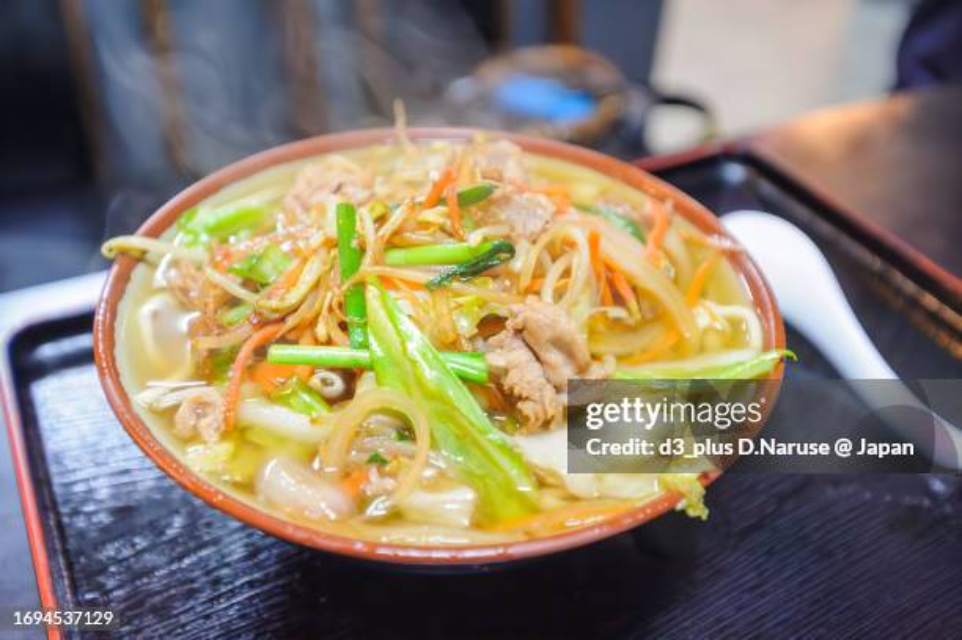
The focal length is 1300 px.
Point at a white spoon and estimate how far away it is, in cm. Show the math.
Pixel: (832, 321)
Endpoints: (741, 211), (958, 469)
Apparent size = sqrt((958 - 741)**2 + (469 - 211)**2) = 337 px
Real size ~ 11.9 cm
Depth = focal length * real size / apparent size = 1300 * 11.9 / 337 = 45.9 cm
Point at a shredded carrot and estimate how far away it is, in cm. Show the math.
Pixel: (563, 518)
Endpoints: (491, 529), (631, 505)
Apparent size = sqrt((631 - 491)**2 + (529 - 505)**2) = 142 px
Real size ~ 3.9 cm
Depth = focal length * real size / apparent size = 1300 * 3.9 / 142 = 35.7 cm
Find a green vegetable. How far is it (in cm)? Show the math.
Pixel: (448, 411)
Endpoints: (367, 291), (521, 514)
Apparent size = sqrt((521 - 367)**2 + (514 - 291)**2) = 271 px
Real size ~ 7.6 cm
Depth = focal length * real size / apparent size = 1300 * 7.6 / 271 = 36.5 cm
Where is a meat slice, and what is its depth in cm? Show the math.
Pixel: (538, 360)
Endpoints: (535, 431), (539, 299)
Apparent size = sqrt((539 - 535)**2 + (431 - 299)**2) = 132 px
Real size ~ 3.8 cm
Depth = focal length * real size / apparent size = 1300 * 3.8 / 132 = 37.4 cm
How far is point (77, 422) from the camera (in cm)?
42.9
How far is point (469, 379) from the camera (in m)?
0.37
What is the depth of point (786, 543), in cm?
39.8
